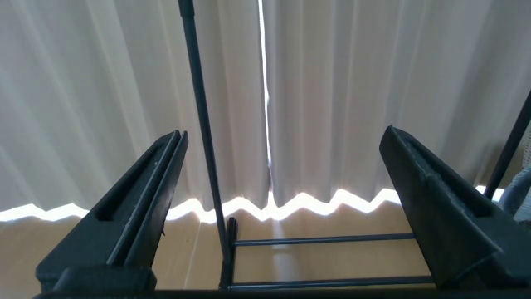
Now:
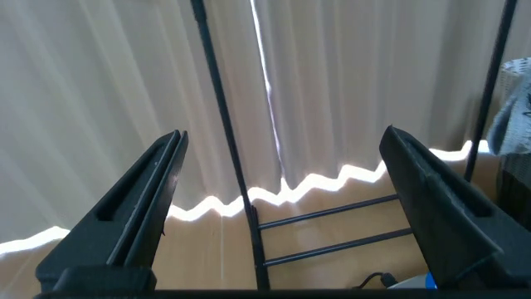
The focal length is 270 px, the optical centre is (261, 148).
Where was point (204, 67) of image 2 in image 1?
hidden
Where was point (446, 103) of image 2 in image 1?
[462, 142]
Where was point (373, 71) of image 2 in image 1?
[385, 95]
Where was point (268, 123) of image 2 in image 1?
[262, 133]
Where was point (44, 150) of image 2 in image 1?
[25, 125]
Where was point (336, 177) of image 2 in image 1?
[328, 201]
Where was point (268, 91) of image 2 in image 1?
[266, 101]
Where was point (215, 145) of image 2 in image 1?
[202, 148]
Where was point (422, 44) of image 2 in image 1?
[445, 74]
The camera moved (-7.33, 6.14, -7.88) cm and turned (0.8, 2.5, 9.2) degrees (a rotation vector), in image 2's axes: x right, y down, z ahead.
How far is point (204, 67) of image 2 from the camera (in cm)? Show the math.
Match in image 1: hidden, so can't triangulate
Estimated depth ~ 89.3 cm
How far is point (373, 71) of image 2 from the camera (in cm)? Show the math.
Match in image 1: (385, 95)
Lens distortion: small
Without the rotation = (385, 95) rotated by (-0.8, -2.5, -9.2) degrees = (361, 82)
Shift in x = 361 - 373 = -12 px
Pixels from centre = 361 - 261 = 100 px
Depth = (focal length * move right - pixels from centre * move ahead) / shift = (270 * (-7.33) - 100 * (-7.88)) / (-12) = (-1979.1 - (-788)) / (-12) = -1191.1 / (-12) = 99.3 cm
